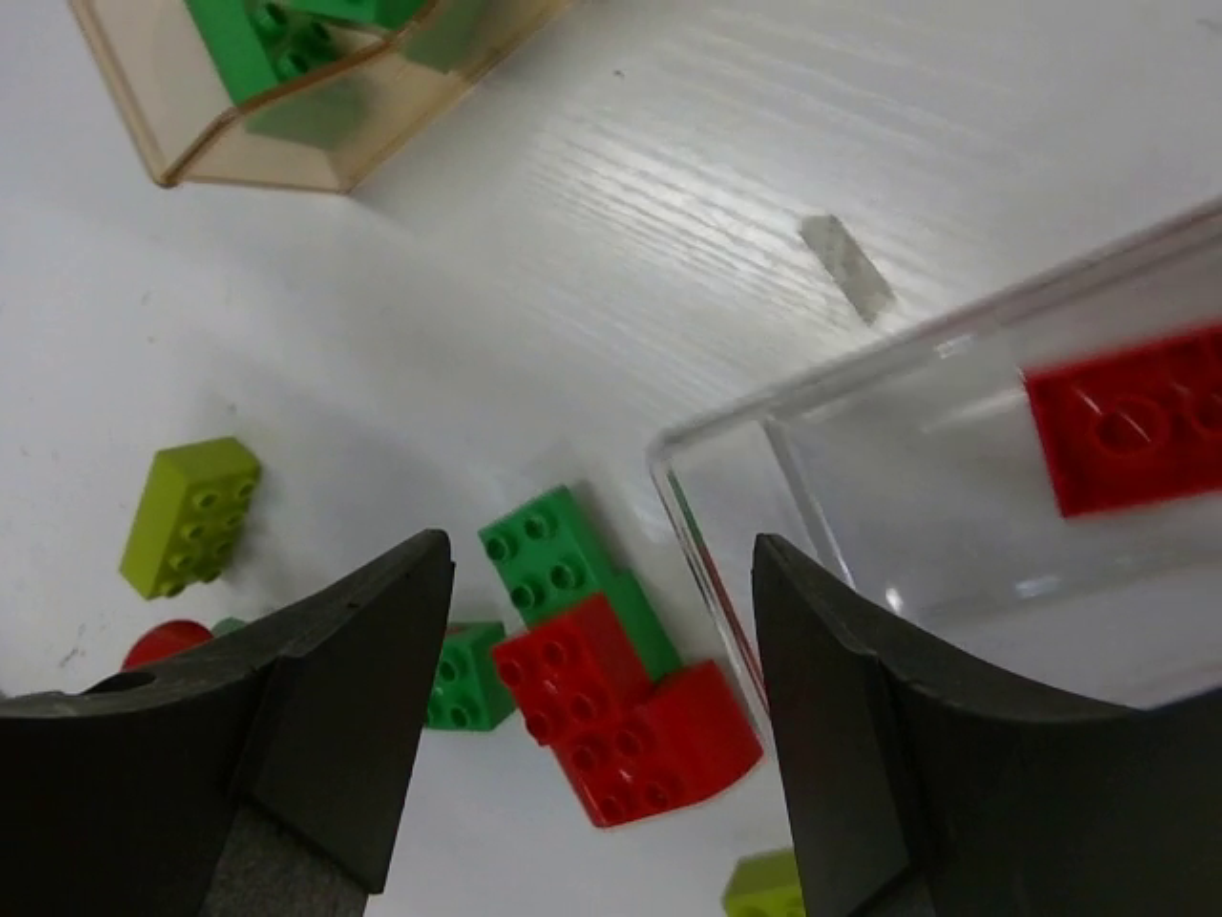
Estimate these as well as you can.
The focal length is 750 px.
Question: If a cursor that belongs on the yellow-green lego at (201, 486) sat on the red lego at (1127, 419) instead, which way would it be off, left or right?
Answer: right

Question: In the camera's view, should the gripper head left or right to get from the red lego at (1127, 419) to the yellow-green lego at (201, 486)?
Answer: left

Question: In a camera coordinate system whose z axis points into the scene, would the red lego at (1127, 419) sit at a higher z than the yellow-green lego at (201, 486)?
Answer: no

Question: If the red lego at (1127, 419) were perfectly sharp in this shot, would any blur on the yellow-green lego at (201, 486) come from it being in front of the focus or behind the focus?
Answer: behind the focus

